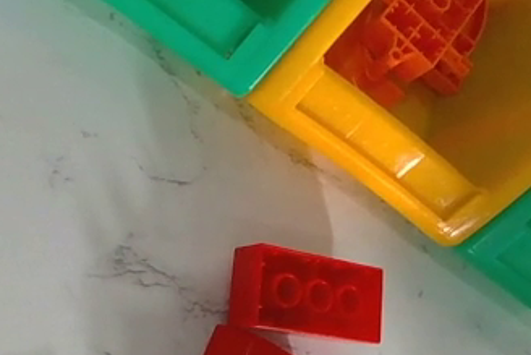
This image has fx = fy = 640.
Operator: Toward which side of the frame must the red lego at pixel (284, 289) be moved to get to the yellow-orange bin at pixel (510, 117)? Select left or right.
1. right 2. left
Robot: 1. right
Operator: Given a maximum jaw aperture of 10 mm, is the red lego at pixel (284, 289) narrow enough to be grasped between the jaws?
1. No 2. Yes
Robot: 1. No
Operator: Relative to the photo, should the yellow-orange bin at pixel (510, 117) be pushed down or up so it arrives at the red lego at pixel (284, 289)?
1. up 2. down
Robot: 2. down
